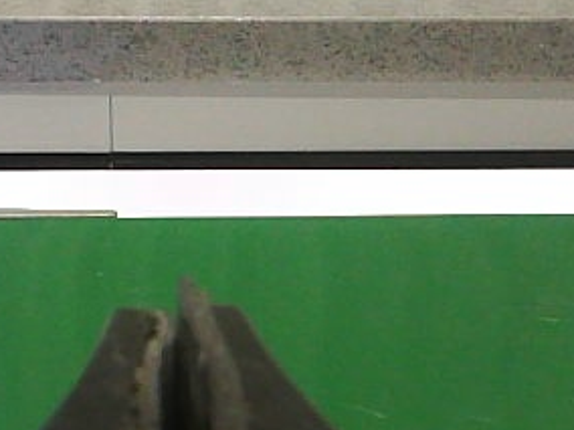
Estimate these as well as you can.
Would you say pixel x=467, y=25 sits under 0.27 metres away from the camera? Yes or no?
No.

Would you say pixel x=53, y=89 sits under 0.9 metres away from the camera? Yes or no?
Yes.

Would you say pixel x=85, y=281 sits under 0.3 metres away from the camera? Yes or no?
No.

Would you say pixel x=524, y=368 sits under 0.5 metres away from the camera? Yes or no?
Yes.

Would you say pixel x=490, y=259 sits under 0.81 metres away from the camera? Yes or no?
Yes.

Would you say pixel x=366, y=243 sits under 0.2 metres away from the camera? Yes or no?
No.

